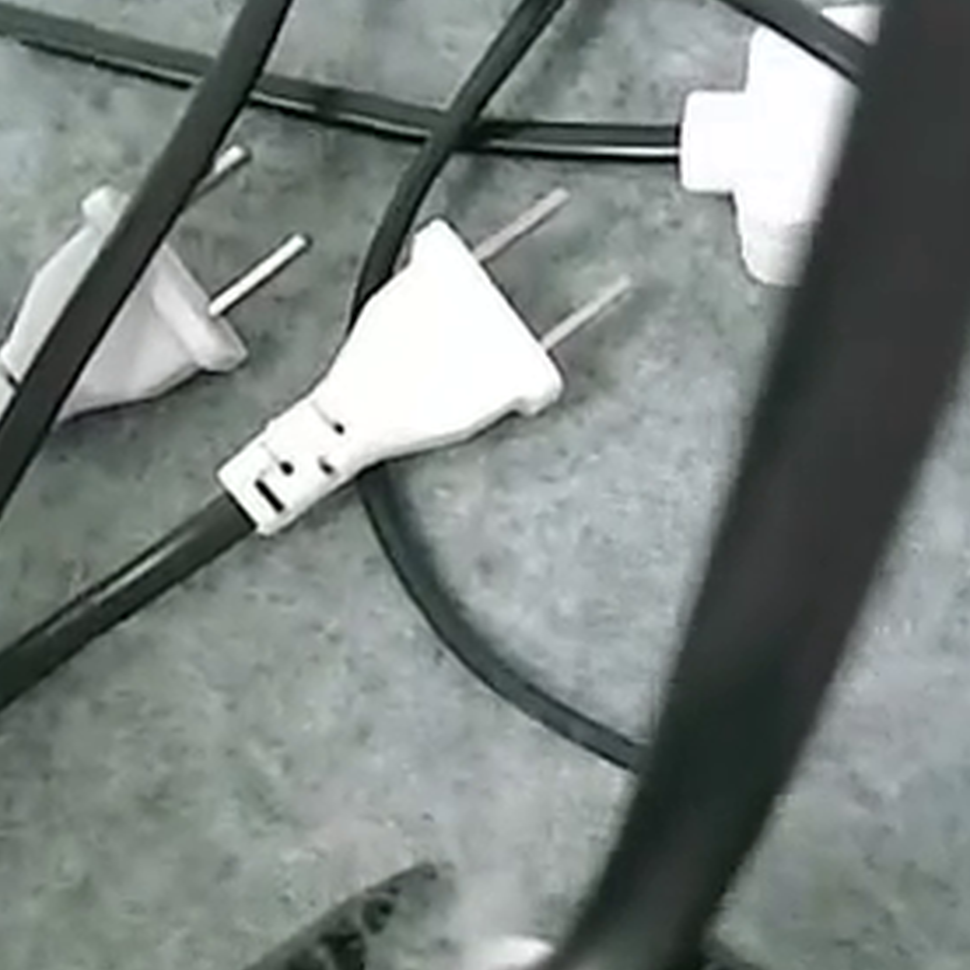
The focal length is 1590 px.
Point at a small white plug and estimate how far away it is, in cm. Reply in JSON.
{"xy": [439, 358], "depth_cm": 18.9}
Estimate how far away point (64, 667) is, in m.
0.195
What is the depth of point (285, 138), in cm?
20.8
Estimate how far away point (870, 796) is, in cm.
18.2
